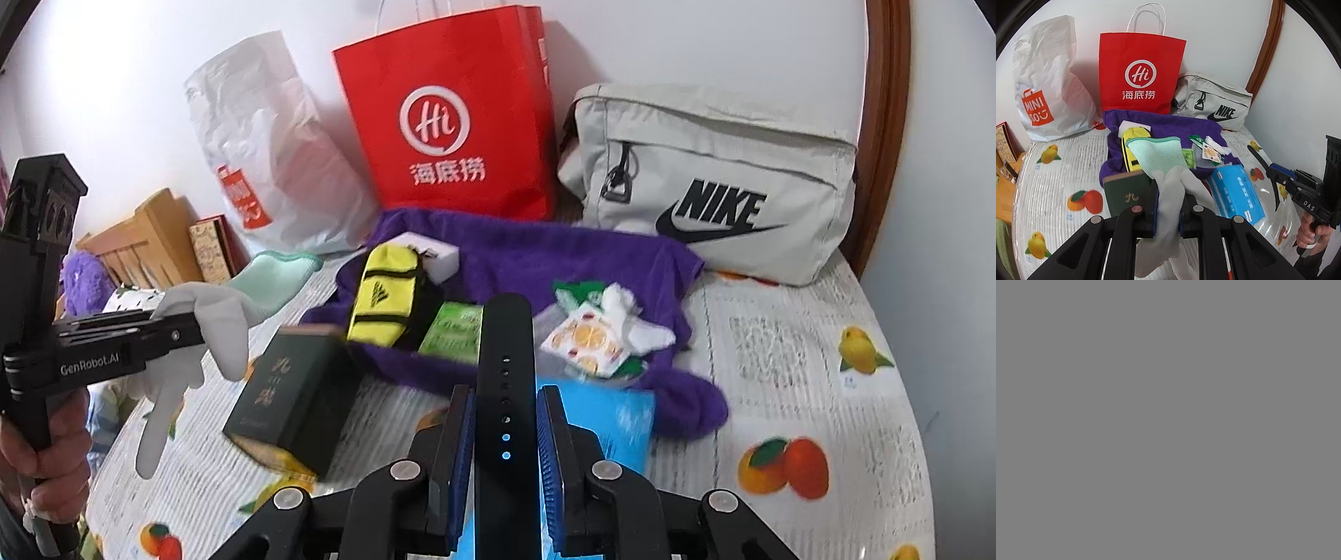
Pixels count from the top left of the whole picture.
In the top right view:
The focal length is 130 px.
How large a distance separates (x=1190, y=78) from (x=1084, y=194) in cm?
44.1

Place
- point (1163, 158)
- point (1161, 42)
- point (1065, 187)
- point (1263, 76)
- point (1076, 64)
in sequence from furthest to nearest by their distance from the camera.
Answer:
point (1263, 76) > point (1076, 64) > point (1161, 42) > point (1065, 187) > point (1163, 158)

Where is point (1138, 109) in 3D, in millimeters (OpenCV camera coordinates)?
(-88, -125, 395)

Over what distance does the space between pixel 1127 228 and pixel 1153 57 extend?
1.188ft

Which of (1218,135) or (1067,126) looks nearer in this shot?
(1067,126)

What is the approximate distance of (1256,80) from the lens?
20.74 inches

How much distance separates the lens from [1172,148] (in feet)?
0.542

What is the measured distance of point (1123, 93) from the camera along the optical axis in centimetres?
33.9

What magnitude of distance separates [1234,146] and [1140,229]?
467 millimetres

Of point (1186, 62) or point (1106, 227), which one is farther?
point (1186, 62)

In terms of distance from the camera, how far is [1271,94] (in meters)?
0.492

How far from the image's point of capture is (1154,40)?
248 mm

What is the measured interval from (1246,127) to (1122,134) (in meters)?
0.727

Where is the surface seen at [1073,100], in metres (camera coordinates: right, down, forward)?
(-0.222, -0.118, 0.247)

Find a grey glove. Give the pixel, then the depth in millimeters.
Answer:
[1168,193], 94 millimeters

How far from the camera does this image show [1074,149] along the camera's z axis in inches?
11.46

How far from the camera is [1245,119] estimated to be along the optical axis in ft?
2.286

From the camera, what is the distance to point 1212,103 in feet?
1.361
